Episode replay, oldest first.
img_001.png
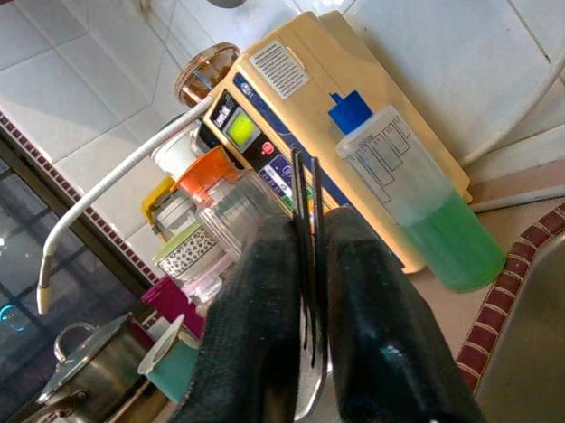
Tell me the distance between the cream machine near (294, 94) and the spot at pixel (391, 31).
Roughly 0.167 m in a straight line.

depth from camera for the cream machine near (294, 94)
That's 0.334 m.

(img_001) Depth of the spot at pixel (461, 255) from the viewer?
About 0.300 m from the camera.

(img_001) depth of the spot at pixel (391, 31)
Depth: 0.408 m.

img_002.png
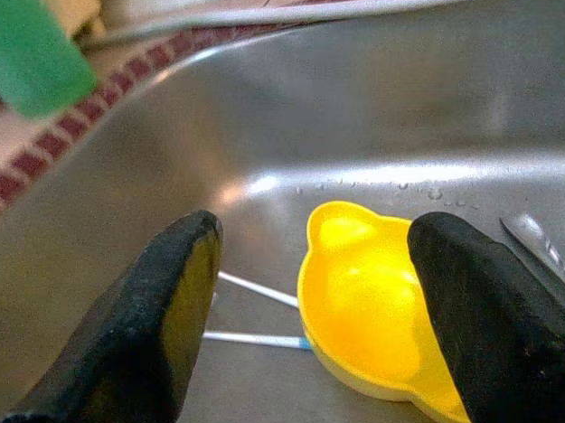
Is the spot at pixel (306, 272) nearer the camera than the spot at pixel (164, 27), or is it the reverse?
The spot at pixel (306, 272), it seems.

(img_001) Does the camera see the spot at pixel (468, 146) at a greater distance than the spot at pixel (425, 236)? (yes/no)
yes

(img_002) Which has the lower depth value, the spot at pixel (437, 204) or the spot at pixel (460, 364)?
The closer one is the spot at pixel (460, 364).

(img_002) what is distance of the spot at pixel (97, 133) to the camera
Estimated at 0.248 m.

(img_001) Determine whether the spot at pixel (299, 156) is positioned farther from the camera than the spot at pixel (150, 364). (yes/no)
no

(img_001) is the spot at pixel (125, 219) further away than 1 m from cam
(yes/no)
no

